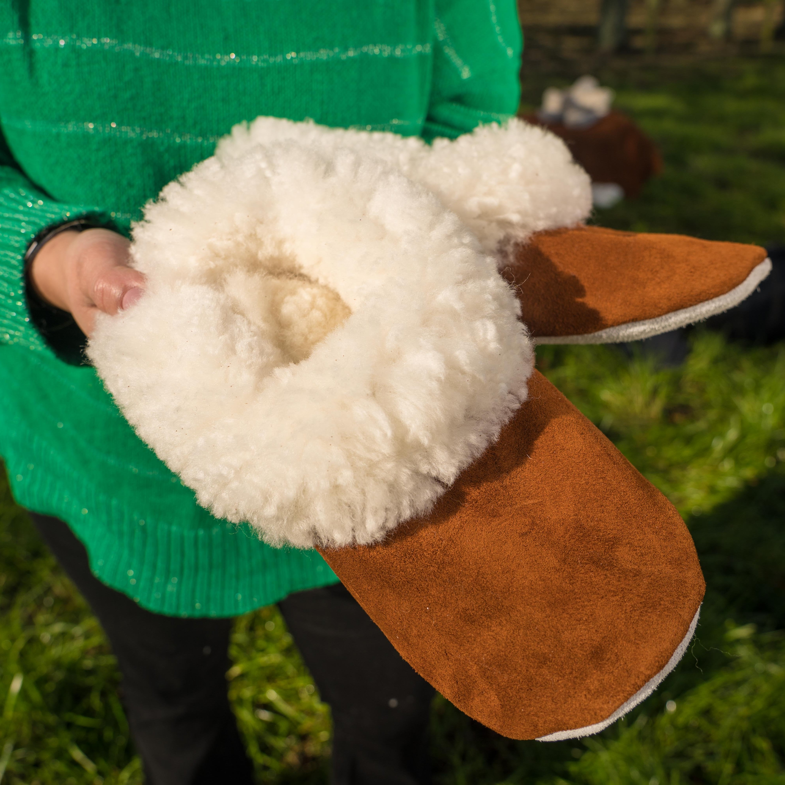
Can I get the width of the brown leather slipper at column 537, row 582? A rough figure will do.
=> 12 centimeters wide.
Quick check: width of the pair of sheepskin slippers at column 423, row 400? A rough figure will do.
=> Around 19 centimeters across.
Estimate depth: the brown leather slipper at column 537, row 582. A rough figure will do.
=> 33 centimeters, roughly.
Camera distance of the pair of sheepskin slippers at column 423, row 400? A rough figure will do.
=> That's 31 centimeters.
